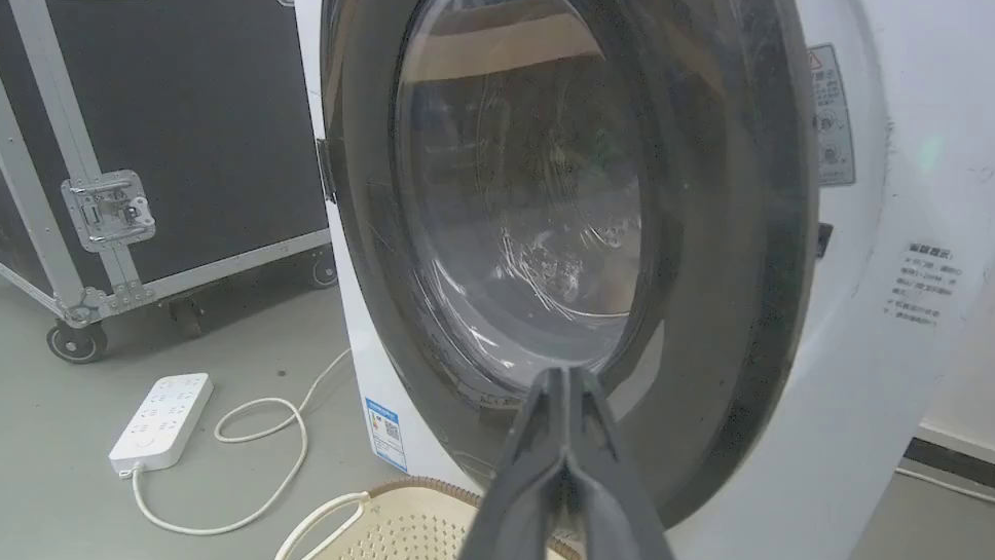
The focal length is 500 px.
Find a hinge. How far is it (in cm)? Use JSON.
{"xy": [114, 221], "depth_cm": 88.9}
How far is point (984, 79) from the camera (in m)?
0.238
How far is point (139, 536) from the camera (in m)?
0.676
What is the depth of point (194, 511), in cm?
71.7
